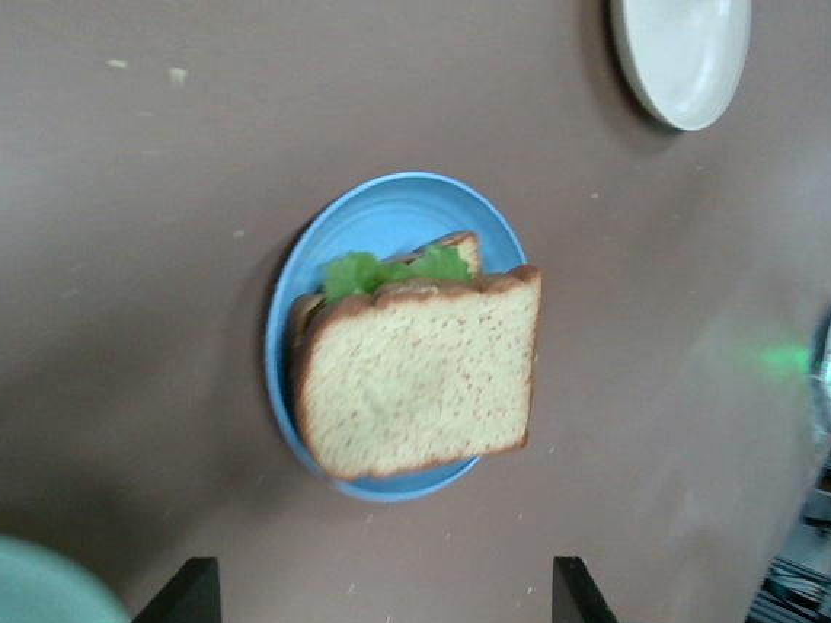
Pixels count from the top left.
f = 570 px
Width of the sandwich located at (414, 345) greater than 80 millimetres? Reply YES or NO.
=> YES
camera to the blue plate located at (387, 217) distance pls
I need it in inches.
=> approximately 13.5 inches
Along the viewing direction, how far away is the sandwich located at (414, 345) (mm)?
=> approximately 301 millimetres
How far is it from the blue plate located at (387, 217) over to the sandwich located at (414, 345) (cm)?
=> approximately 9.0 centimetres
